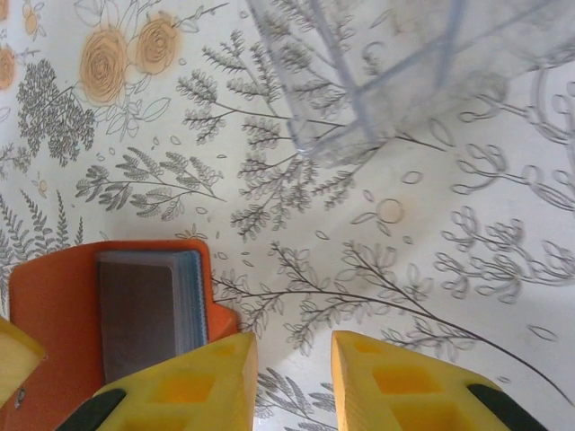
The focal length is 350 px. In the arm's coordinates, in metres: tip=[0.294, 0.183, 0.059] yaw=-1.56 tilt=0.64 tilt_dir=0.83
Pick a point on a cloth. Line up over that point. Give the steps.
Cloth: at (404, 269)
Where the gripper would land: (350, 305)
Gap right in the image ≈ 0.020 m
Gap up in the image ≈ 0.015 m
Image right, in the arm's axes = (cos(yaw), sin(yaw)) = (cos(-1.56), sin(-1.56)) = (0.011, -1.000)
Image up, in the arm's axes = (-sin(yaw), cos(yaw)) = (1.000, 0.011)
Move = gap right × image right + gap up × image up = 0.020 × (0.011, -1.000) + 0.015 × (1.000, 0.011) = (0.015, -0.020) m
Target = tip + move = (0.294, 0.183) + (0.015, -0.020) = (0.309, 0.163) m
Length of the move = √(0.015² + (-0.020)²) = 0.025 m
Lined up already (within 0.02 m)? 0.025 ≥ 0.02, so no
